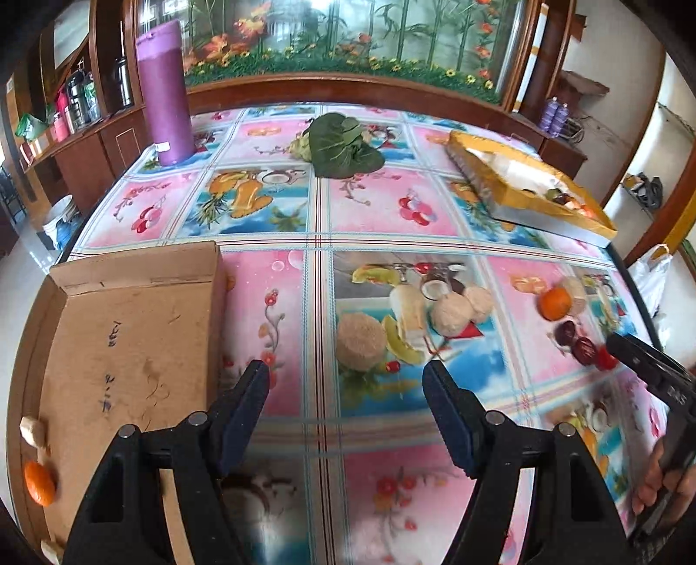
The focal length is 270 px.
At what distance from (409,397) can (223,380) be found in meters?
0.115

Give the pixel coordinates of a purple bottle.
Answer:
(163, 91)

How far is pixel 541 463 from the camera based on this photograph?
5.4 centimetres

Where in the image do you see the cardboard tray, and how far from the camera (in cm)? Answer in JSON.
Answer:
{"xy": [131, 326], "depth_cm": 15.1}

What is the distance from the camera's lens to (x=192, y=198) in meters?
0.246

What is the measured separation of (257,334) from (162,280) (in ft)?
0.312

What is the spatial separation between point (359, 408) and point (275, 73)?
4.109ft

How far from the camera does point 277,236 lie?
0.218m

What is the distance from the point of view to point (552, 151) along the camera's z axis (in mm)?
949

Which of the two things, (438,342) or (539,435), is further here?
(438,342)

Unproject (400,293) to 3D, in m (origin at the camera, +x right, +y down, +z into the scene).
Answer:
(0.040, 0.000, 0.196)

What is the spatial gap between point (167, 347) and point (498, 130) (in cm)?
155.1

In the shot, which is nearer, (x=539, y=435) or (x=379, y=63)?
(x=539, y=435)

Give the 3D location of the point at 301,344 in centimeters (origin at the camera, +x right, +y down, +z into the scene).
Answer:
(-2.9, 3.3, 16.6)

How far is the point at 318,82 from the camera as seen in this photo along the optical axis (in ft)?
2.797

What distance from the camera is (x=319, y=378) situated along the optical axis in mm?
155

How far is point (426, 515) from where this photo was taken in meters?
0.108

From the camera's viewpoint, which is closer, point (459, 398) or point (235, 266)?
point (459, 398)

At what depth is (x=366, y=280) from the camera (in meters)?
0.200
